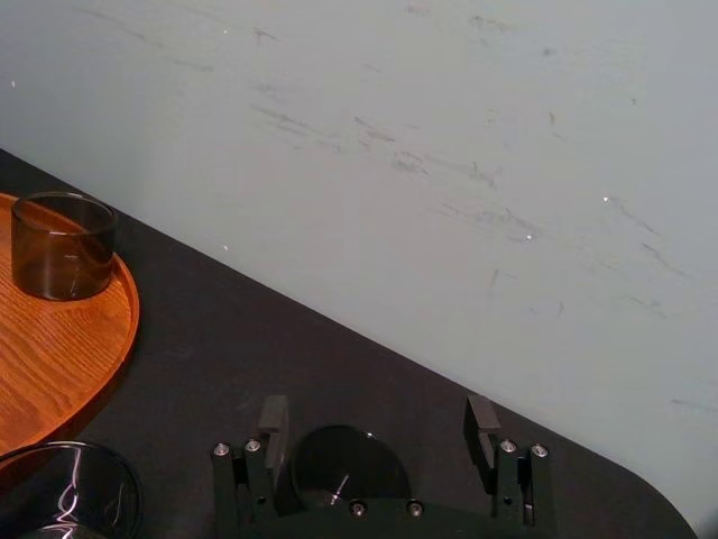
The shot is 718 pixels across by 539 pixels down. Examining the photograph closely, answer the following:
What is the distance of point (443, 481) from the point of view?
0.32 m

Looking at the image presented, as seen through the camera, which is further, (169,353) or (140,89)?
(140,89)

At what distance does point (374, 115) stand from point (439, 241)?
0.410 ft

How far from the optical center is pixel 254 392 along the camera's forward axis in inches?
12.77

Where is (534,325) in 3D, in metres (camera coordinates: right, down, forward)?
(0.157, 0.044, 0.400)

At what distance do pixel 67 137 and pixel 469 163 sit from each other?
0.43 meters

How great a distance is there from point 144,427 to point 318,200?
0.24m

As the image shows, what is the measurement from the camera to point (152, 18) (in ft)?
1.35

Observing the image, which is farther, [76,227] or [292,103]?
[292,103]

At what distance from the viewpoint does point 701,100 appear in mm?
310

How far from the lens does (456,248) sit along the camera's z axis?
39.8 centimetres

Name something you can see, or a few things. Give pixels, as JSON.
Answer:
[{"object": "glass", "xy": [338, 463]}]

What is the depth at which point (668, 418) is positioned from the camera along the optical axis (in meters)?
0.39

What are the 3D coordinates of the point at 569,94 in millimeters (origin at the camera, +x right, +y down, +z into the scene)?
(158, -138, 333)

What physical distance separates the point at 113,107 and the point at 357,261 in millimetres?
301

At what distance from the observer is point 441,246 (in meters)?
0.40

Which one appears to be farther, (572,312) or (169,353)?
(572,312)

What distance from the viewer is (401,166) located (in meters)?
0.39
